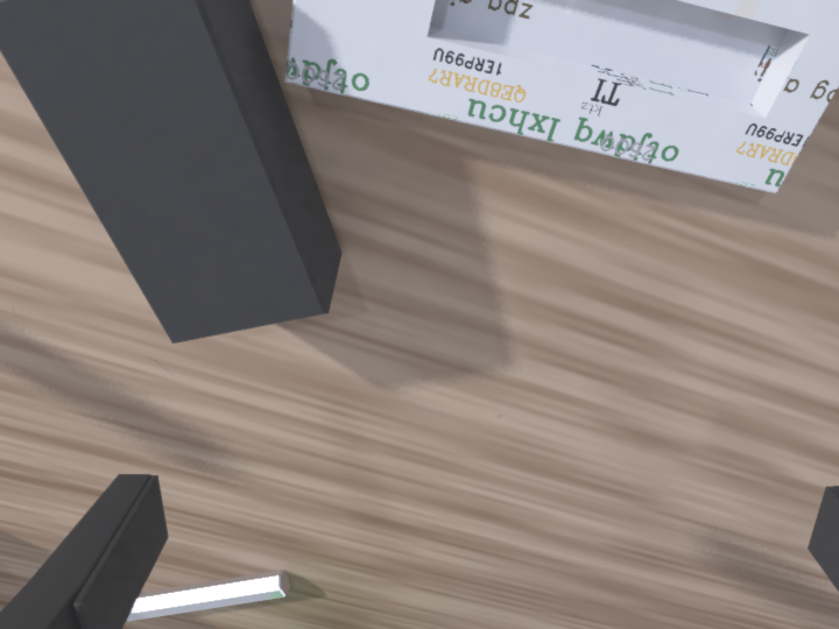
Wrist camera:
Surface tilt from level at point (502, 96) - 0 deg
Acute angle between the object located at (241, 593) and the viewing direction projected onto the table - 72 deg
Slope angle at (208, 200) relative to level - 0 deg
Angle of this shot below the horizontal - 54 deg
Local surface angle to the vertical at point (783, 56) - 0 deg
